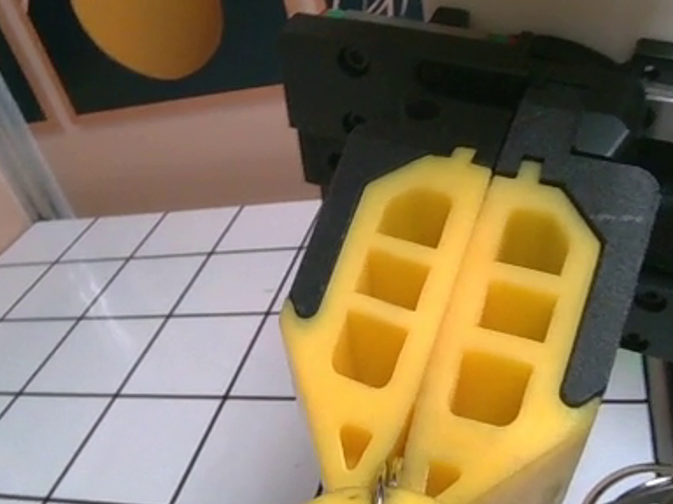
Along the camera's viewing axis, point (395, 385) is 0.103 m out.
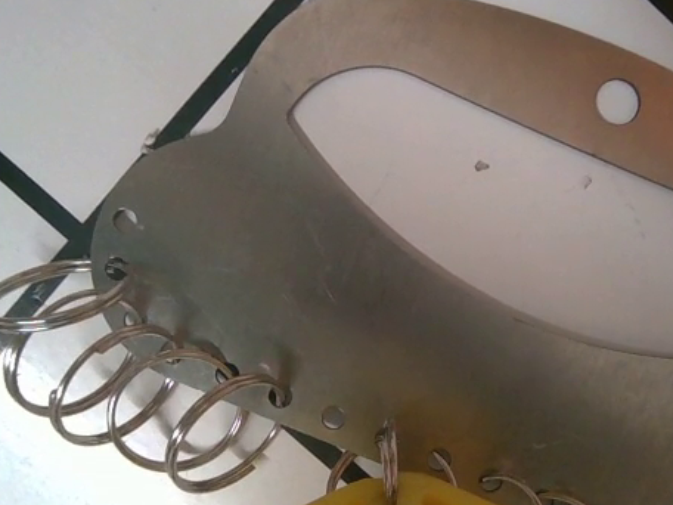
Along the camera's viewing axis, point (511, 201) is 0.103 m out.
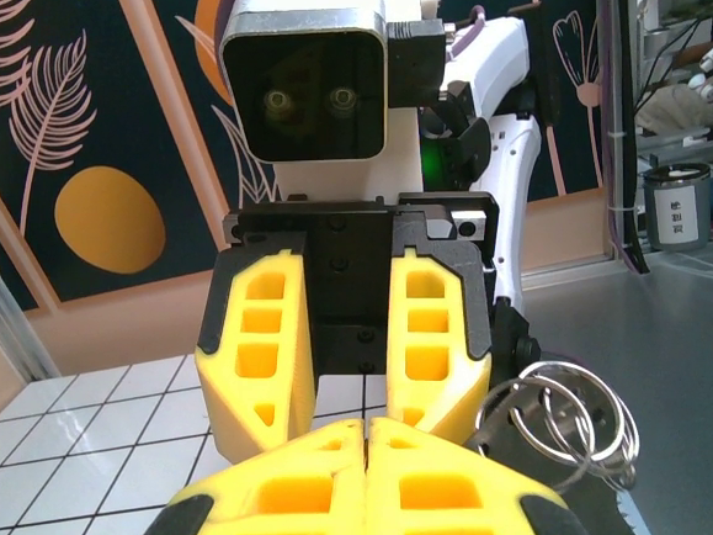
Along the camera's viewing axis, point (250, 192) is 0.739 m out.
